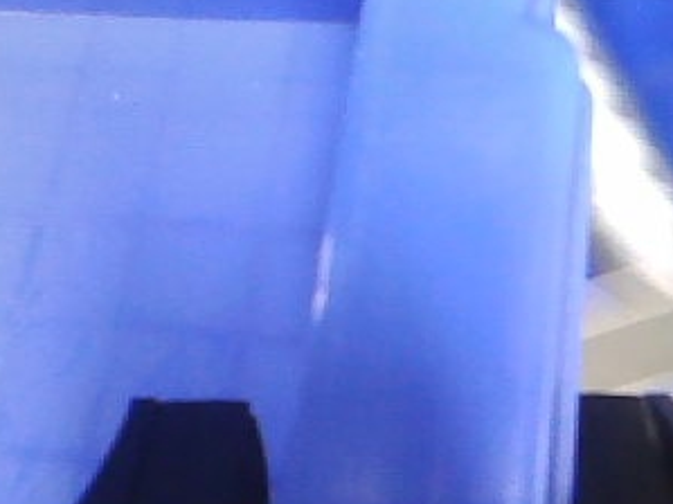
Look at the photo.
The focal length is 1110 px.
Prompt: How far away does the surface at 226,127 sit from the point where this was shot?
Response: 0.301 m.

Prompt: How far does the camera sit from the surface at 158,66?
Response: 0.311 m.

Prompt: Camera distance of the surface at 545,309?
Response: 0.103 m.

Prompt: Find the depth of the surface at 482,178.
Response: 0.107 m.

